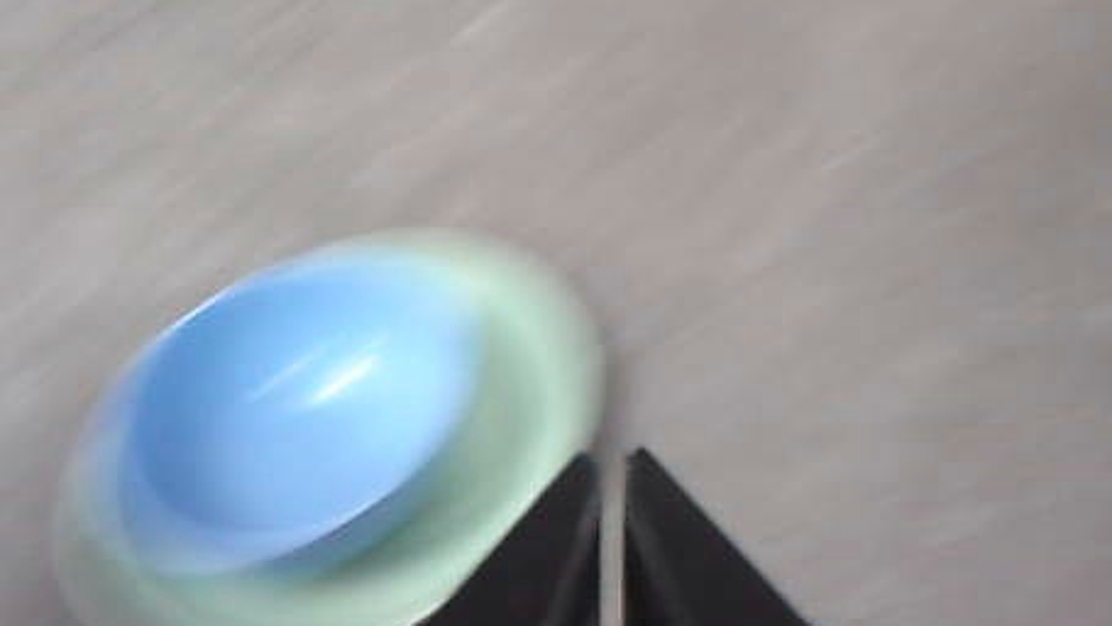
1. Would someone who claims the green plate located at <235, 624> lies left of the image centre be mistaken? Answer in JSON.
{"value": "no"}
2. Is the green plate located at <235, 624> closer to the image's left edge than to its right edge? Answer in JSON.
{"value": "yes"}
